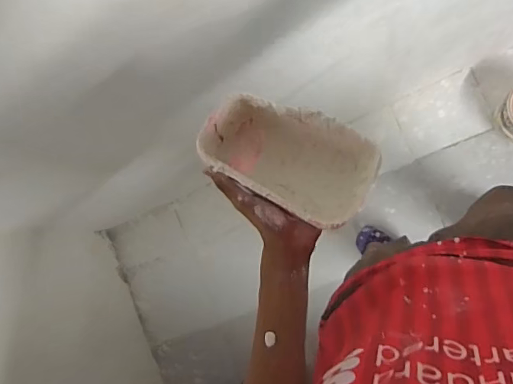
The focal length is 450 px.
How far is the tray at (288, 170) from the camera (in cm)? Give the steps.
Endpoints: (212, 115), (367, 197)
Physical size ≈ 19.6 cm
Apparent size = √((367 − 212)² + (197 − 115)²) = 175 px
Depth = focal length × physical size ÷ apparent size = 450 × 19.6 ÷ 175 = 50.4 cm
